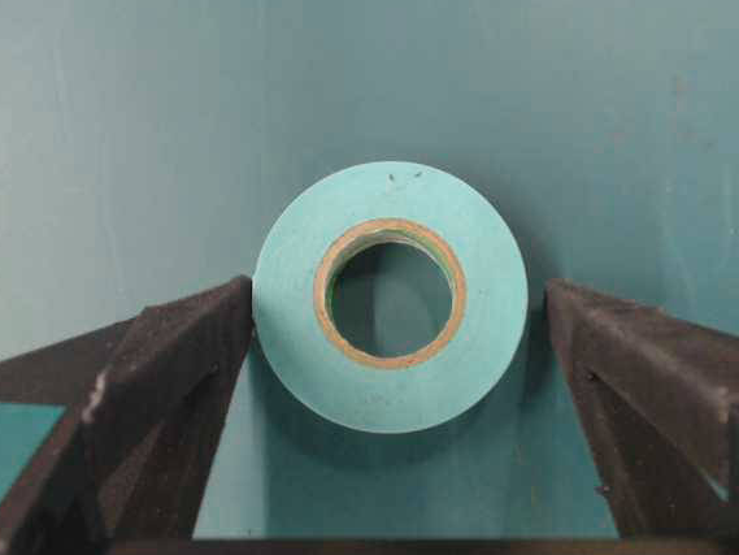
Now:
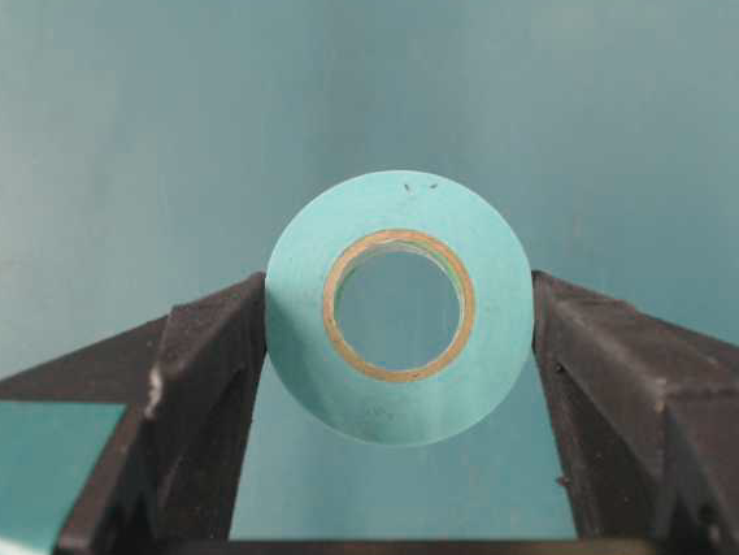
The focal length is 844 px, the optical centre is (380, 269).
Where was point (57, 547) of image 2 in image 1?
on the gripper
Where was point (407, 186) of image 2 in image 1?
moved
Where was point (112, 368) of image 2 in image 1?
on the gripper
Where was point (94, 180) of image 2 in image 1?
out of view
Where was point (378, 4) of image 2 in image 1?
out of view
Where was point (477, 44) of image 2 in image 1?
out of view
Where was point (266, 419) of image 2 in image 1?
hidden
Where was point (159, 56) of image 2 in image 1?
out of view
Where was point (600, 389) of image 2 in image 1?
on the gripper
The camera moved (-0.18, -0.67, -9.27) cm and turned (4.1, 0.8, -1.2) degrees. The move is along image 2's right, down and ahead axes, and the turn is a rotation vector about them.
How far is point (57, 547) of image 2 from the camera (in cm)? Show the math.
Match in image 1: it moves with the camera, so can't triangulate
Depth by eye ≈ 7.8 cm
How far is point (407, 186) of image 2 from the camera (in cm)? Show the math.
Match in image 1: it moved, so can't triangulate
Depth by eye ≈ 16.6 cm
